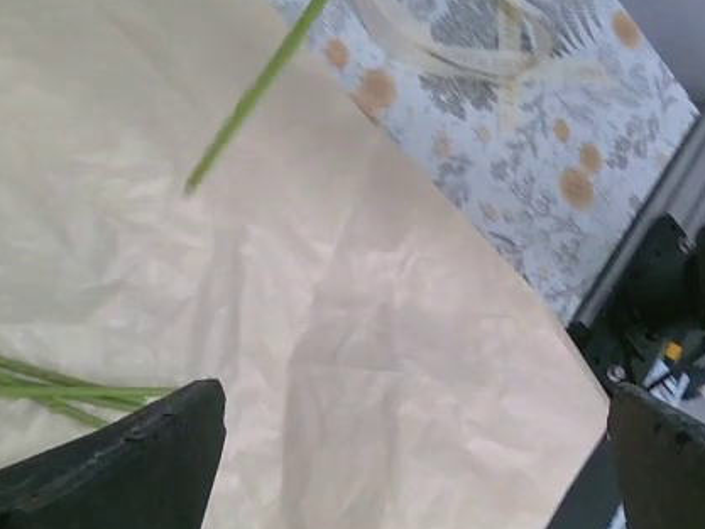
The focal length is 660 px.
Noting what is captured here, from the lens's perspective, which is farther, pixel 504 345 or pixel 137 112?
pixel 504 345

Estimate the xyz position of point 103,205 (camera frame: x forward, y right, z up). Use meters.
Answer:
(0.395, -0.141, 0.033)

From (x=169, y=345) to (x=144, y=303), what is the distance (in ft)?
0.092

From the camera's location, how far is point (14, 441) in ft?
1.124

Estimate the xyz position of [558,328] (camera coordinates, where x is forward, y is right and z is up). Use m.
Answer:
(0.470, 0.152, -0.047)

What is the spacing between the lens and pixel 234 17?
47.0cm

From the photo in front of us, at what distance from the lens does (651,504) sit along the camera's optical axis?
11.3 centimetres

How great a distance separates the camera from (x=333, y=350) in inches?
17.05

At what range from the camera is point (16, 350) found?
0.354m

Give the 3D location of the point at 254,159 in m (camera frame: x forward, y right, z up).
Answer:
(0.446, -0.063, 0.068)

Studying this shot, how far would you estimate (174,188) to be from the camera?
41.7 cm

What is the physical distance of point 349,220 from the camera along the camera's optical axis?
1.524 feet

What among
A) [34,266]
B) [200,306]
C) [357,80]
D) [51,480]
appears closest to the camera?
[51,480]

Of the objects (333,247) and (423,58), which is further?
(423,58)

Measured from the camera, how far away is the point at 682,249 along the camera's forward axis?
1.962 ft

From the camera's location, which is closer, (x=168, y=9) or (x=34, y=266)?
(x=34, y=266)

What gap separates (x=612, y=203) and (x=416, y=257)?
238 mm

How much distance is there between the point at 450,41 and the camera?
55.6cm

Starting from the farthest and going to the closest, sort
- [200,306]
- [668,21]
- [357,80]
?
1. [668,21]
2. [357,80]
3. [200,306]

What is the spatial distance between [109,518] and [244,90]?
0.393 metres

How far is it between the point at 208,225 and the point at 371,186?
0.394 feet

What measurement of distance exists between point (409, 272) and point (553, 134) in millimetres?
219

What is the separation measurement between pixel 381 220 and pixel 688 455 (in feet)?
1.248
